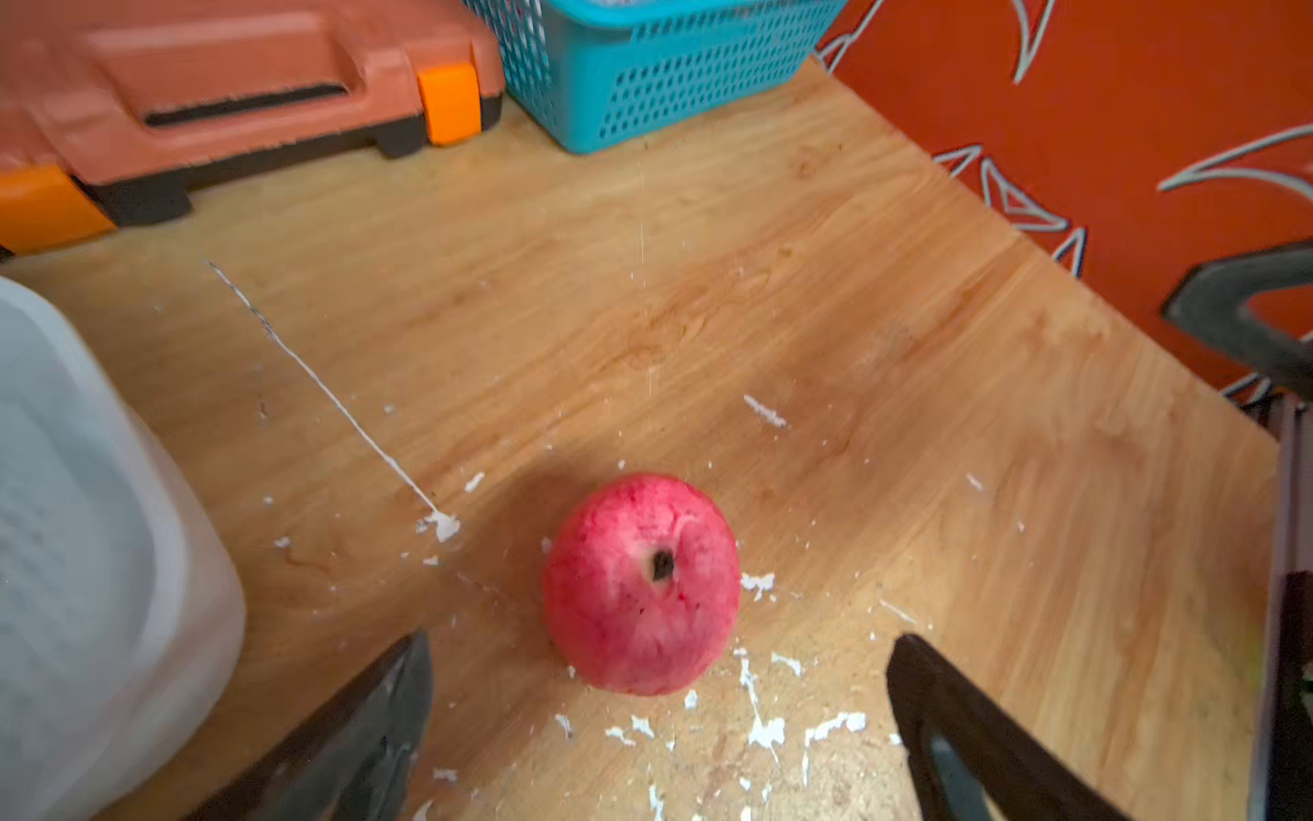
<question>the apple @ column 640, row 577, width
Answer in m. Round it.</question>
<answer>0.06 metres.</answer>
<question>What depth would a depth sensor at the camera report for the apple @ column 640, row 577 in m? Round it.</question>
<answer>0.14 metres.</answer>
